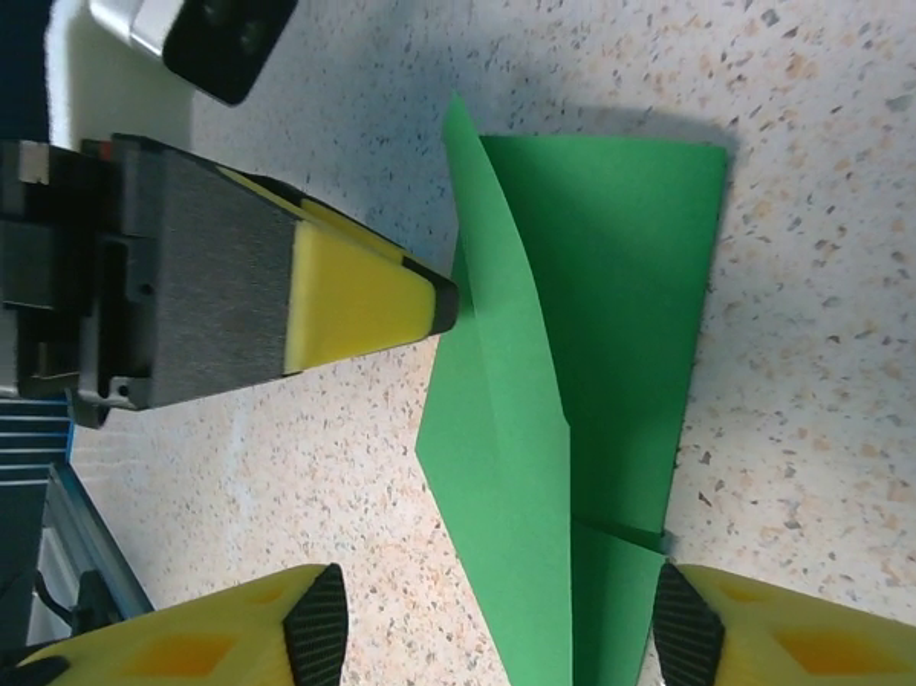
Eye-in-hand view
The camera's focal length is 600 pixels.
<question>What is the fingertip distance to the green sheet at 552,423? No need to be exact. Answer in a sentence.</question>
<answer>Distance from the claw tips to the green sheet at 552,423 is estimated at 7 cm.</answer>
